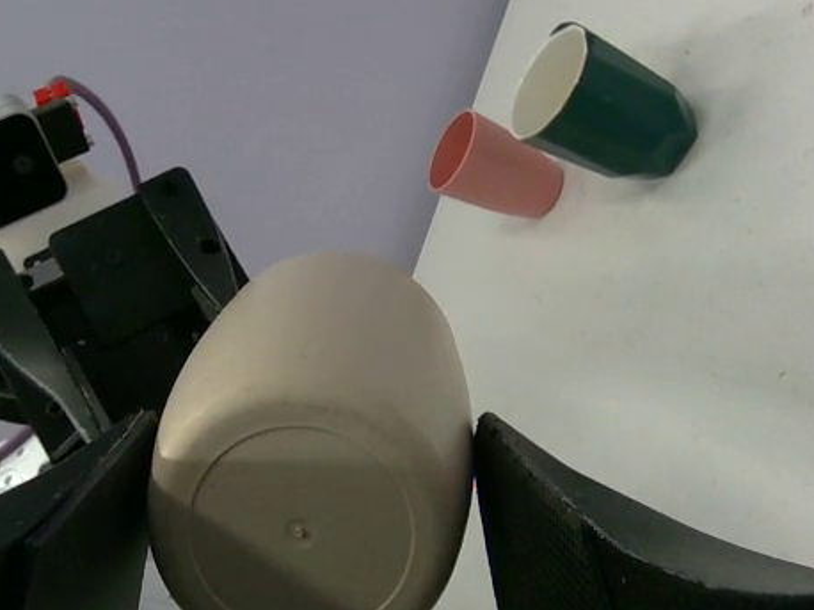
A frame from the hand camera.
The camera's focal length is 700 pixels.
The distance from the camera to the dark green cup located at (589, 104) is 45cm.
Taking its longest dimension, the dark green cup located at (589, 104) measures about 13cm.
